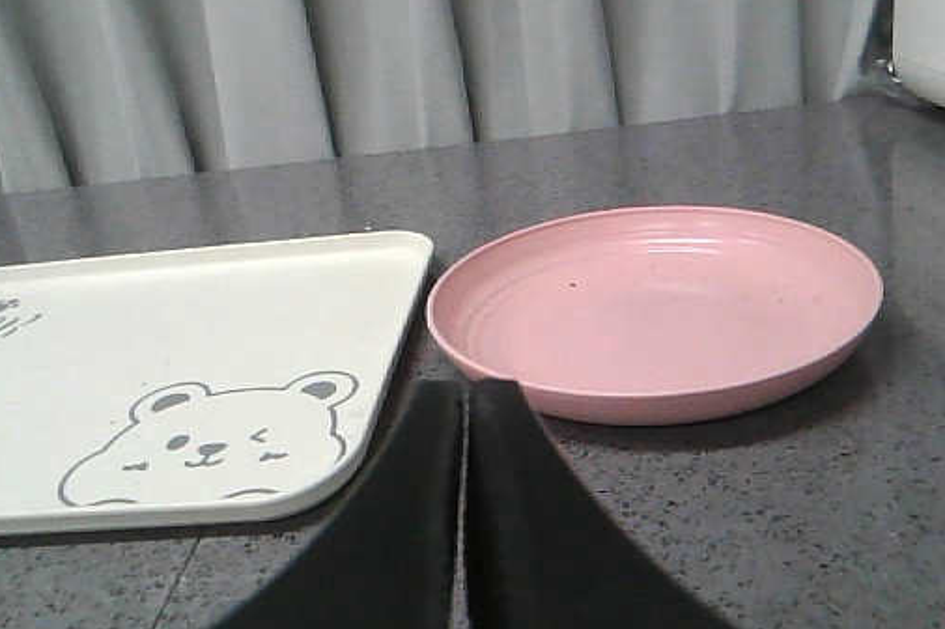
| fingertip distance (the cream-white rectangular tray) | 35.0 centimeters |
